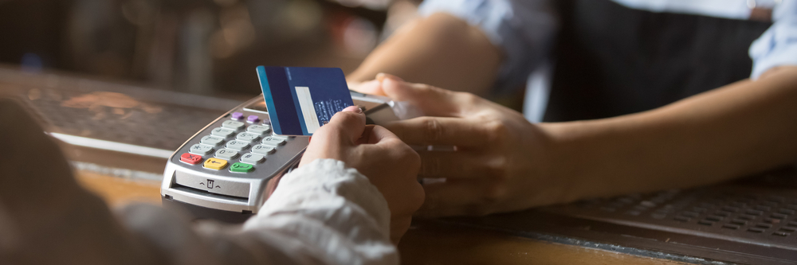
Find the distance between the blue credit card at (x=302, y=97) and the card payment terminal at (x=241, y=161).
8.5 centimeters
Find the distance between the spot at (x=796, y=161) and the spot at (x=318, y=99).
63.9 centimeters
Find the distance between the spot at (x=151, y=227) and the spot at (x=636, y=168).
52.3 centimeters
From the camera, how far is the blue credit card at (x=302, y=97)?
53.6 centimeters
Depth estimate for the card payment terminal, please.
48.2 centimeters
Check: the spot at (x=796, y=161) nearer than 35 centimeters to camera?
no
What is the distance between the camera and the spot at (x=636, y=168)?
67.8 centimeters
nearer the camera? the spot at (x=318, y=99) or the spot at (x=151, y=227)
the spot at (x=151, y=227)
